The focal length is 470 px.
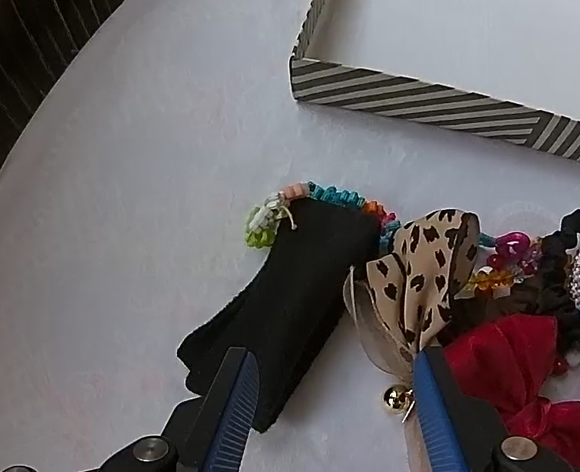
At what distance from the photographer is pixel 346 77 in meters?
0.250

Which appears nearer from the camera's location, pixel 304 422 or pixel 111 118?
pixel 304 422

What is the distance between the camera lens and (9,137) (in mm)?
394

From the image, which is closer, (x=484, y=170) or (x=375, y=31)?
(x=484, y=170)

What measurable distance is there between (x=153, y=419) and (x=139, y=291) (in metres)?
0.066

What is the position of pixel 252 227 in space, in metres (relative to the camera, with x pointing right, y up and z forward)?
(-0.017, 0.004, 0.212)

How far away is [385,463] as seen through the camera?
0.191m

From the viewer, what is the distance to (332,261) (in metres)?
0.198

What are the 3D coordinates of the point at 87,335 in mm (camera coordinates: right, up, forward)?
(-106, -51, 224)

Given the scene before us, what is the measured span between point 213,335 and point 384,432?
8.8cm

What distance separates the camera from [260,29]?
314mm

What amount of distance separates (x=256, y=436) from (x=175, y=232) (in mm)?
113

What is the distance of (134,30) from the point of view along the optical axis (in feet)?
1.057

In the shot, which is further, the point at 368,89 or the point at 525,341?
the point at 368,89

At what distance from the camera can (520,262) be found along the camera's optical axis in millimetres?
210

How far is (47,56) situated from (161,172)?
26.8cm

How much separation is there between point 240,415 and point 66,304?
0.171 meters

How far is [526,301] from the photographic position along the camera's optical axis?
20.2 cm

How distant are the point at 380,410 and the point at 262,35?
0.254 m

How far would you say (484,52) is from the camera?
0.979 ft

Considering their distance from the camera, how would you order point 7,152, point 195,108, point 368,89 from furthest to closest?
point 7,152
point 195,108
point 368,89

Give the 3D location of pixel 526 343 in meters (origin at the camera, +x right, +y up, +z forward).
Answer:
(0.097, -0.045, 0.173)

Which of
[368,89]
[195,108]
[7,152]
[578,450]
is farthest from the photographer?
[7,152]
